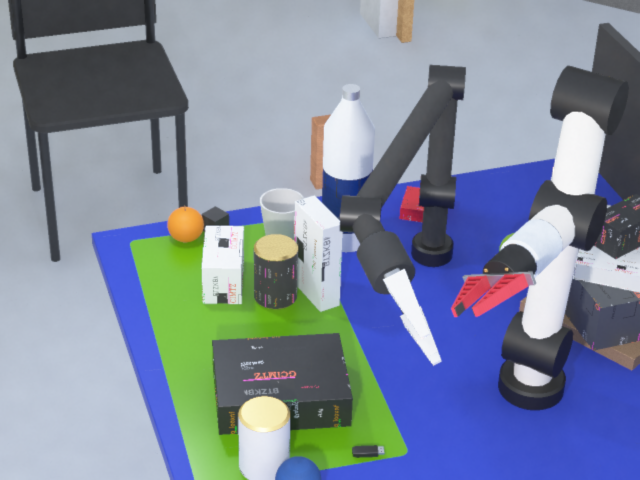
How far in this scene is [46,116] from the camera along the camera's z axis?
383.1 cm

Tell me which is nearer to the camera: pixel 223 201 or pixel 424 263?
pixel 424 263

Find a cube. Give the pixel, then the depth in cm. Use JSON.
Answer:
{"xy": [215, 217], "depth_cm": 254.9}

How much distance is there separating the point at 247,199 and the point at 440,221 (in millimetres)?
1940

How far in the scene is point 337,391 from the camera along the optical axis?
214.0cm

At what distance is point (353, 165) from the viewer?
2.427m

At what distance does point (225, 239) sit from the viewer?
2424 millimetres

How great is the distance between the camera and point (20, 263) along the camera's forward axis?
405.4 cm

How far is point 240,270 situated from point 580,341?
576 mm

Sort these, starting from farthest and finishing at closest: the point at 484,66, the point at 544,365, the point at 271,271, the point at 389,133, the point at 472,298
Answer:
1. the point at 484,66
2. the point at 389,133
3. the point at 271,271
4. the point at 544,365
5. the point at 472,298

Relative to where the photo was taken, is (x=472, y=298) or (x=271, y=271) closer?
(x=472, y=298)

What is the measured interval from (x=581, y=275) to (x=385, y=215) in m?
0.468

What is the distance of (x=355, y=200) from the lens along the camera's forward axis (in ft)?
7.115

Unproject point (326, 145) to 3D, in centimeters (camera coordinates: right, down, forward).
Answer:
(1.1, -16.3, 243.2)

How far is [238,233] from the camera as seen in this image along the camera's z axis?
8.002 ft

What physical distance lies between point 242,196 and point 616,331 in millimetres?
2223

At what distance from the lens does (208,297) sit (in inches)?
94.22

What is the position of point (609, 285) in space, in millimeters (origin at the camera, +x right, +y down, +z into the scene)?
(468, 74, 2282)
